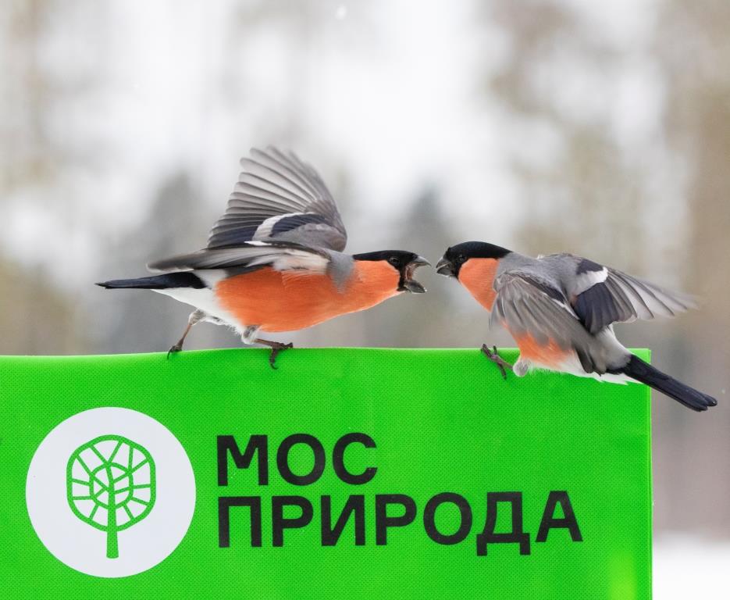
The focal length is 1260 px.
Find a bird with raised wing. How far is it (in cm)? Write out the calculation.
Pixel: (278, 259)
Endpoints: (100, 283), (421, 257)
Apparent span = sqrt((421 - 100)**2 + (283 - 257)**2) = 322 px
Actual span ~ 15.5 cm
Distance = focal length * actual span / apparent span = 1260 * 15.5 / 322 = 60.7 cm
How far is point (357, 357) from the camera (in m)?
0.56
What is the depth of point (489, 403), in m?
0.56
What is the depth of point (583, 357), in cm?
55.4
